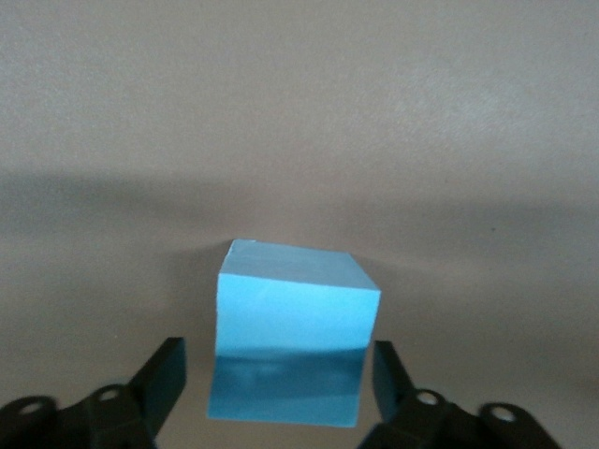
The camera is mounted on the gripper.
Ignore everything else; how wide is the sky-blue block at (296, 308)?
59 mm
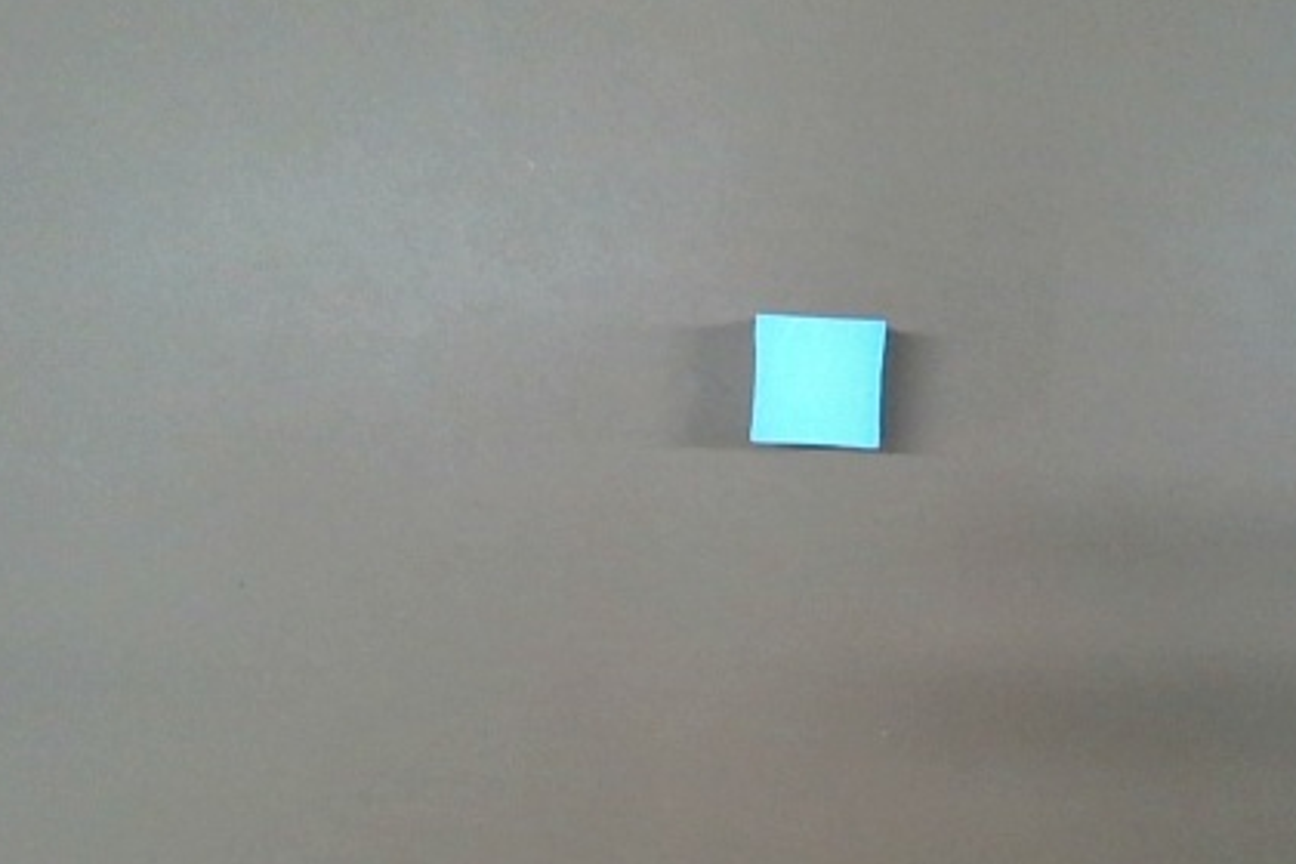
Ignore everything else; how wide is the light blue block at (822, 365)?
57 mm
